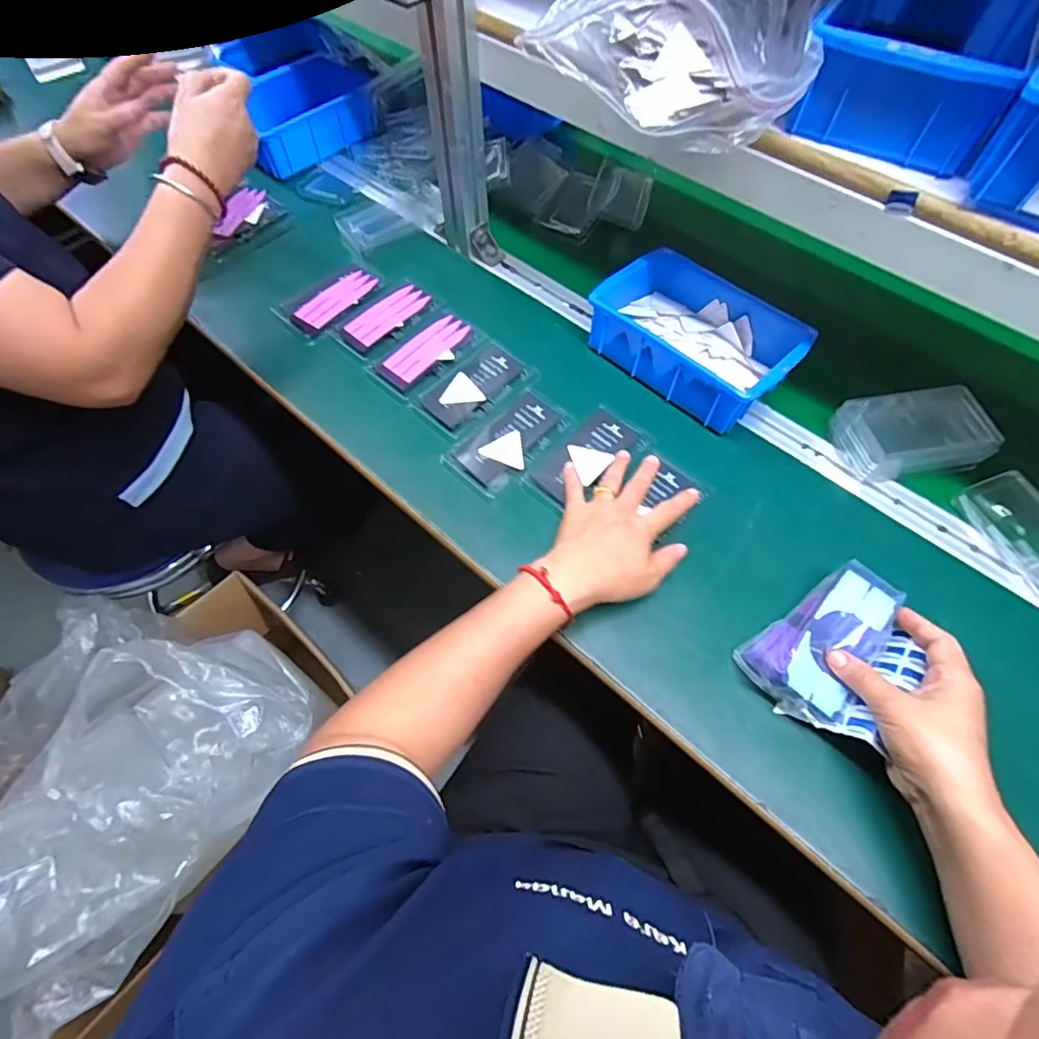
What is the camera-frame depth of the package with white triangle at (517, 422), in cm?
54.5
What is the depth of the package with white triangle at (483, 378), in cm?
57.1
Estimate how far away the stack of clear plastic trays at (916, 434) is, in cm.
52.5
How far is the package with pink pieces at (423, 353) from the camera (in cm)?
59.1
